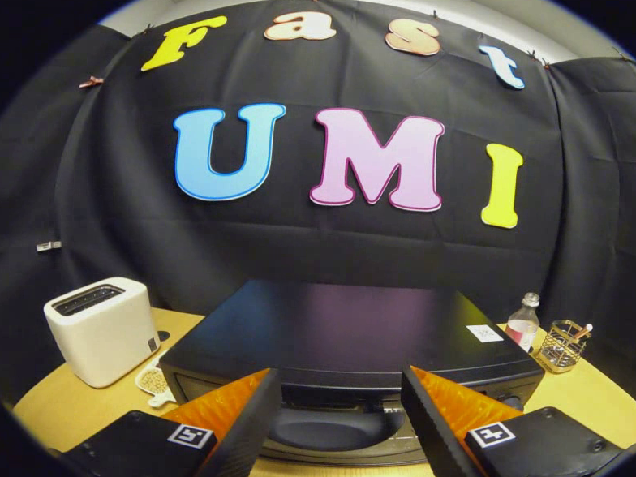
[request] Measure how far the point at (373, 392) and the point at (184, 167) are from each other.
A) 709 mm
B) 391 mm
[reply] A)
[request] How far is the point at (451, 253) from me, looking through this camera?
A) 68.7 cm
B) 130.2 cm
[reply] A)
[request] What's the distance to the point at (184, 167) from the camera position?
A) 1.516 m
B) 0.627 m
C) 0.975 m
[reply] B)
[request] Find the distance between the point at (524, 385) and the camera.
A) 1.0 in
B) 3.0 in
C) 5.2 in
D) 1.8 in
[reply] C)
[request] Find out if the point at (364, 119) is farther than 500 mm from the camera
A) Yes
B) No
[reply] A)
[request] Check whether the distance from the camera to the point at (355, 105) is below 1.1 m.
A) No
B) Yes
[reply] B)
